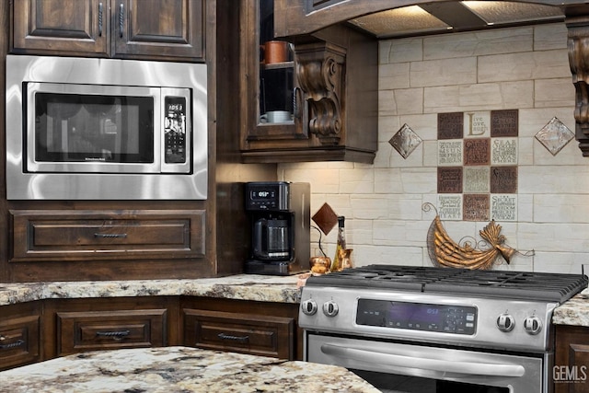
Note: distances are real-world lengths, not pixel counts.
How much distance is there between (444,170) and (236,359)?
201cm

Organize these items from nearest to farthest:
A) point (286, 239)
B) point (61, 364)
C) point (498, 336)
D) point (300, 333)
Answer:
point (61, 364)
point (498, 336)
point (300, 333)
point (286, 239)

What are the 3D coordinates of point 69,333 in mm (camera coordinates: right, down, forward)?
(-902, 550, 3102)

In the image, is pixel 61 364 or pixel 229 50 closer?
pixel 61 364

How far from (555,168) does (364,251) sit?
0.93 meters

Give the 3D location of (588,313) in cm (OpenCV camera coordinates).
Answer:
(91, 36, 240)

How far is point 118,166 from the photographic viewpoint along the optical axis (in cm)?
327

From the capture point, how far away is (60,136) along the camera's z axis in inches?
128

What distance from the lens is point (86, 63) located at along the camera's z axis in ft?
10.7

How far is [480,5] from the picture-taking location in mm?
2891

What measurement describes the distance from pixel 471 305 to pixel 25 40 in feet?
6.79

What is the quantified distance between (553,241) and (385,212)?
0.75 m

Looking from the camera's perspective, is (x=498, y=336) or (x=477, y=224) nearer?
(x=498, y=336)

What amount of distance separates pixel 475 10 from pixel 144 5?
4.49 feet

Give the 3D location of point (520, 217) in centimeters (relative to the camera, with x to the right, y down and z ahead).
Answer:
(95, 9, 325)

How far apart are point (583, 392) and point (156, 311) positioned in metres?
1.66

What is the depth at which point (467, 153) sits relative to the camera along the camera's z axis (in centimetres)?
337

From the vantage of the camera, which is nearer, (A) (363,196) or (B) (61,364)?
(B) (61,364)

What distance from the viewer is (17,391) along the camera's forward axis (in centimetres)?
134

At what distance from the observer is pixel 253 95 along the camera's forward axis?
3473 millimetres

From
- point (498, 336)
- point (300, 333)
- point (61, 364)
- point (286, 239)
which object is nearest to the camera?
point (61, 364)

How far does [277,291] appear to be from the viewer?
296 centimetres

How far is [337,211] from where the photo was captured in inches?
144
